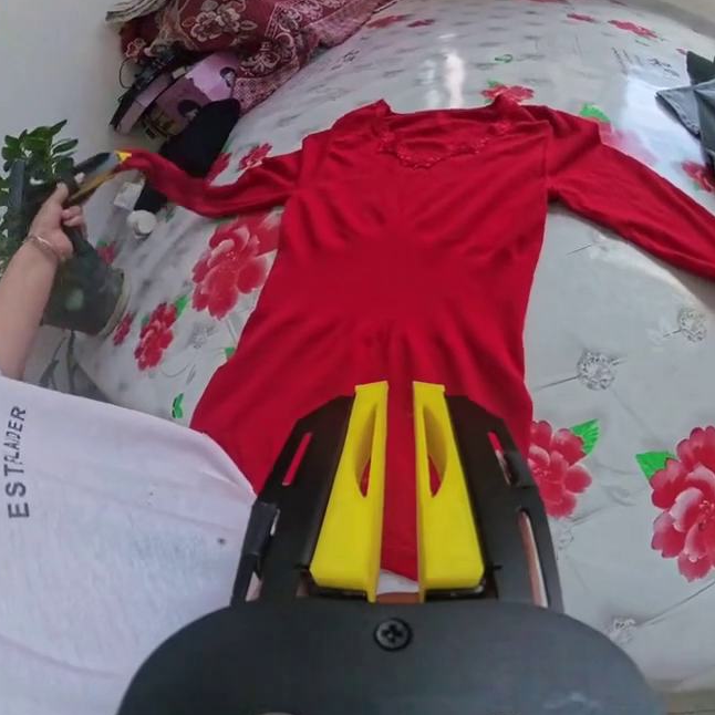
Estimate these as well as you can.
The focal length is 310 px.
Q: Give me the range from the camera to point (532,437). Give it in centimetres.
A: ~22.8 cm
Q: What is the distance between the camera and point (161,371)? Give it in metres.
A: ~0.462 m
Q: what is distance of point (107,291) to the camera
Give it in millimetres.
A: ~571 mm
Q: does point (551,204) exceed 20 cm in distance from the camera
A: yes
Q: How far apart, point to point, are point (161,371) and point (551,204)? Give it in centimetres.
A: ~60.1 cm
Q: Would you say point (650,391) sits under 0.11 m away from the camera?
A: no
